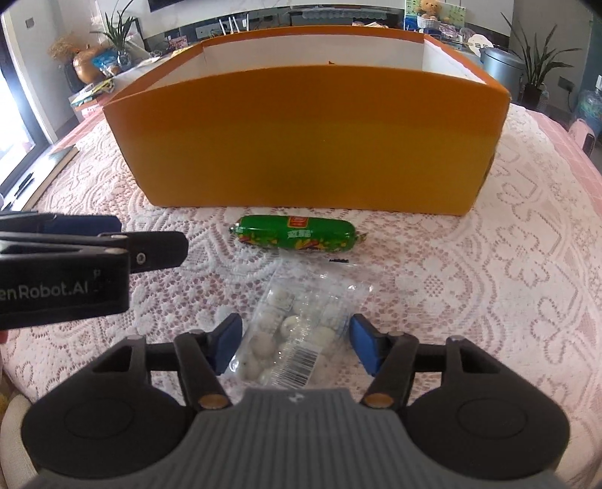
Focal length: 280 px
Prompt: Pixel (408, 307) from pixel (122, 303), distance (cm)? Leave out the unit.
Response: 15.6

Prompt: How much is the distance from pixel (484, 297) to the metal bin at (502, 64) (cm)? Leave out the unit.
Response: 150.9

Prompt: Work out whether pixel (484, 297) or the metal bin at (502, 64) is the more distant one.
Response: metal bin at (502, 64)

Prompt: Can you tell me whether pixel (122, 303) or pixel (183, 106) is closer to the camera?
Response: pixel (122, 303)

Prompt: what is distance between pixel (438, 120) and pixel (243, 449)
Report lengths in cm. Leave out the unit.
Response: 18.4

Prompt: What is the Euclidean distance between pixel (477, 146) and pixel (183, 106) (cm)? Leave out the unit.
Response: 19.9

